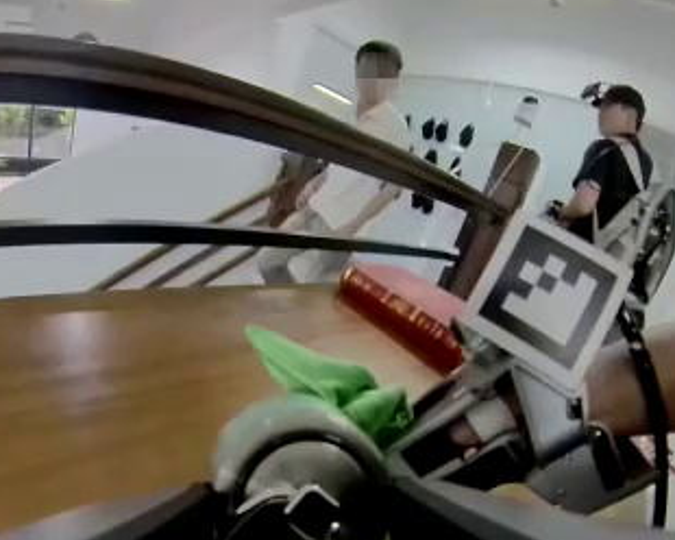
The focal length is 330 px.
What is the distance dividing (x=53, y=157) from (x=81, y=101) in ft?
19.628

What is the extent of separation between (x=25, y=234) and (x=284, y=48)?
3031 mm

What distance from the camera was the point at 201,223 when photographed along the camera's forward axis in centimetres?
51.4

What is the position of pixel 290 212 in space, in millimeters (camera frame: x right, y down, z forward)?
(-323, -411, 2302)

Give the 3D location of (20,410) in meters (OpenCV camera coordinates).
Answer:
(-0.223, 0.092, 0.153)

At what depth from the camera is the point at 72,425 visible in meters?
0.165

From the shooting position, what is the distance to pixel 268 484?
0.308 ft

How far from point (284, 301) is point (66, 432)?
1.127ft

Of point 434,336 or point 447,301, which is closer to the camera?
point 434,336

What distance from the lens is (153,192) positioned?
1684 millimetres

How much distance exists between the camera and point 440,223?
3.527 meters

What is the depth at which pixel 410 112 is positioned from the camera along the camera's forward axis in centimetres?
362.8

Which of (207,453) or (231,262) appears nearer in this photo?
(207,453)

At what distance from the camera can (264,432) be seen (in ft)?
0.331

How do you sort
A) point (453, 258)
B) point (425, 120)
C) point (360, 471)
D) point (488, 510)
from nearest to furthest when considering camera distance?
point (488, 510) < point (360, 471) < point (453, 258) < point (425, 120)

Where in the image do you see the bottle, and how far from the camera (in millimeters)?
(295, 467), 98 millimeters

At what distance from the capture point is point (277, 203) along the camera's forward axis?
2300mm

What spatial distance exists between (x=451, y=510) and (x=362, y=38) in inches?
156.19
